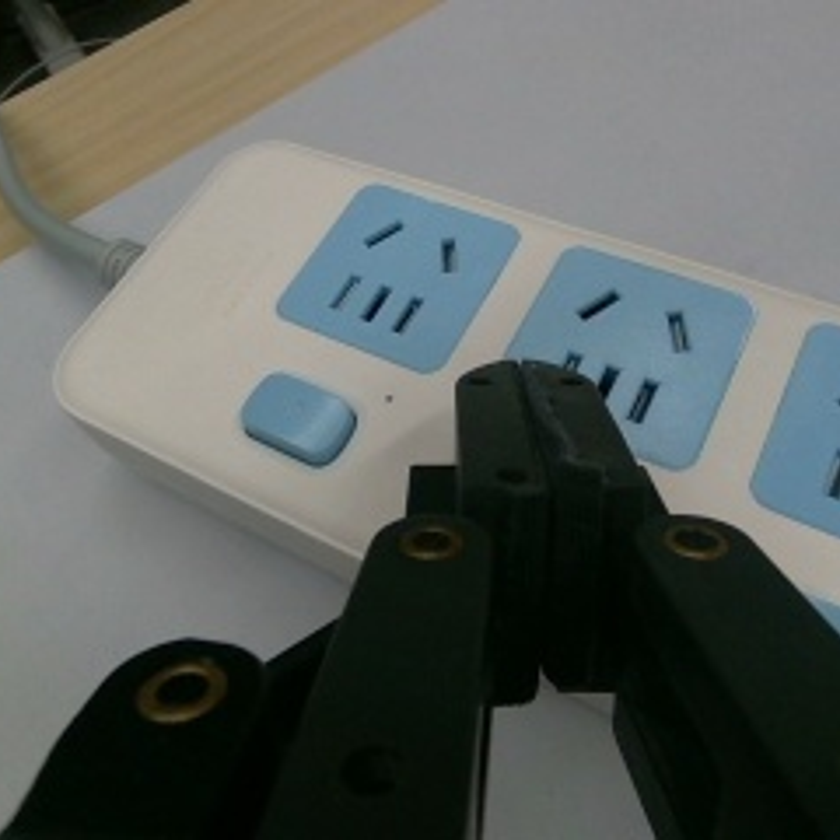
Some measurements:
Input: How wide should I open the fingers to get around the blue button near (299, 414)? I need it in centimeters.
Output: ~1.1 cm
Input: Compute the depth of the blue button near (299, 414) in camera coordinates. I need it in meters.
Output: ~0.121 m
